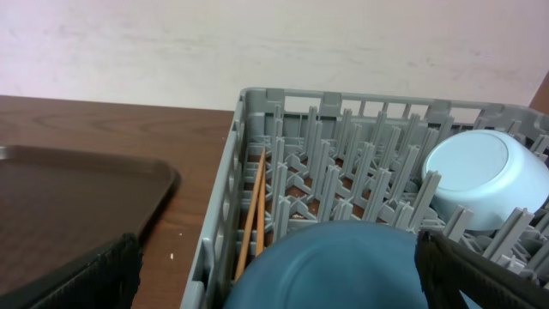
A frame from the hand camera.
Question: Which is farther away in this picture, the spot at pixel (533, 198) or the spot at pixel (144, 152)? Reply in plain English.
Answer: My answer is the spot at pixel (144, 152).

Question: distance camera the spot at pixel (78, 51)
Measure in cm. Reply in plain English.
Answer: It's roughly 55.2cm from the lens.

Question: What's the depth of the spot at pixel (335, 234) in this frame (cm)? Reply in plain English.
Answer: Approximately 18.5cm.

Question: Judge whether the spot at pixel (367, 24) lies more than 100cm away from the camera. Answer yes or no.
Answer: No

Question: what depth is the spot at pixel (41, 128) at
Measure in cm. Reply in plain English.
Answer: It's 49.4cm away.

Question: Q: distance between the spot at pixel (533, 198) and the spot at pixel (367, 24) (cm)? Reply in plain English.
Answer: Close to 37.8cm.

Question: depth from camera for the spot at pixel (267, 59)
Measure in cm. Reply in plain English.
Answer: Around 54.8cm.

